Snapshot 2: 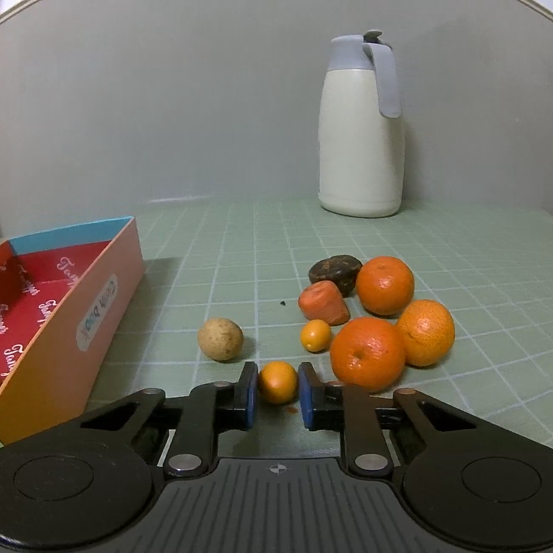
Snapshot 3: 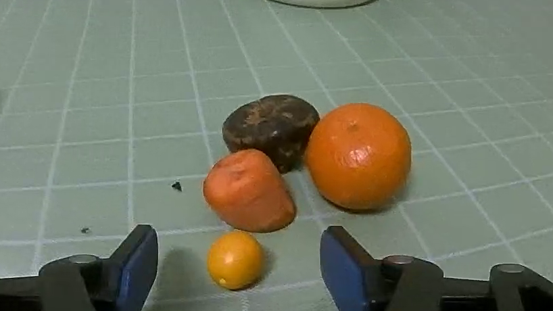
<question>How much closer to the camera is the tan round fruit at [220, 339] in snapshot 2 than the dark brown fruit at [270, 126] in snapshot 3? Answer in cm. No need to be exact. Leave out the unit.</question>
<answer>4</answer>
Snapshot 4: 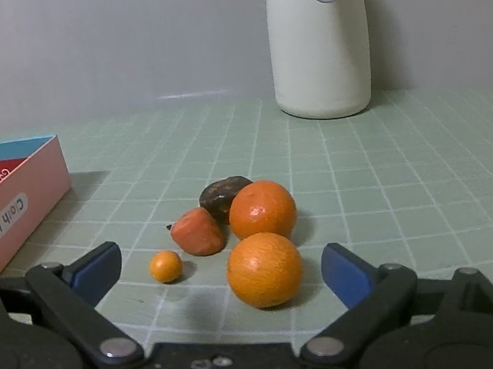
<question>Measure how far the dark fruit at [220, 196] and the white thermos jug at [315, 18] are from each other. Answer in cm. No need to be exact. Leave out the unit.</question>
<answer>25</answer>
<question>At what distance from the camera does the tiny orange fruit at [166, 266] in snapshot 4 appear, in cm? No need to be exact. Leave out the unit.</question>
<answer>20</answer>
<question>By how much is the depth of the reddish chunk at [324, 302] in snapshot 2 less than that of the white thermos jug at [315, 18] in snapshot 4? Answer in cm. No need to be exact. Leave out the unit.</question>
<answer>15</answer>
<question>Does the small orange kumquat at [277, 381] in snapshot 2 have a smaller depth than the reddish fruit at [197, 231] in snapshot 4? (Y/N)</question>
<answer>Y.</answer>
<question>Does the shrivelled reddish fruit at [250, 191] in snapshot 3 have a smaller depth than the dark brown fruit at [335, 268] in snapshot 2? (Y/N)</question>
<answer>Y.</answer>
